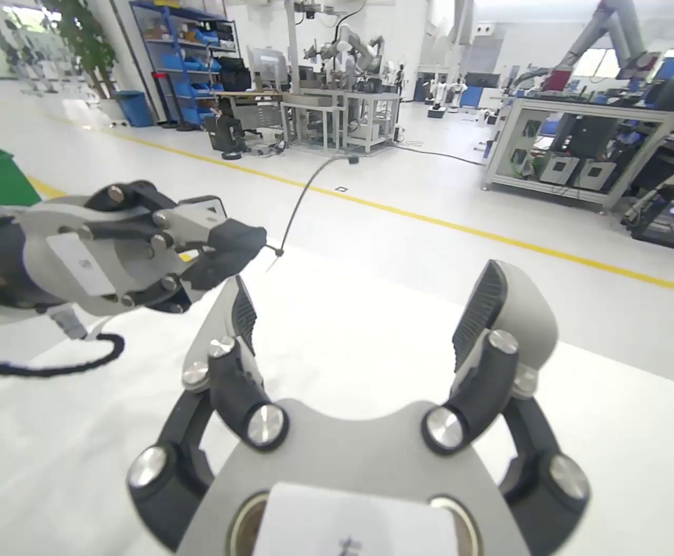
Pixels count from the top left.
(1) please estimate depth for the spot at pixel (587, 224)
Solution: The spot at pixel (587, 224) has a depth from the camera of 226 cm.
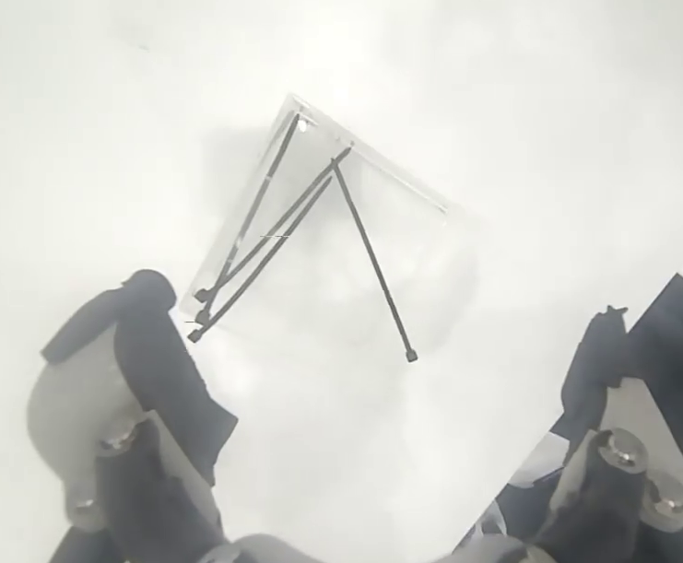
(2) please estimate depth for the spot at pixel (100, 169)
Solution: The spot at pixel (100, 169) has a depth from the camera of 19 cm.
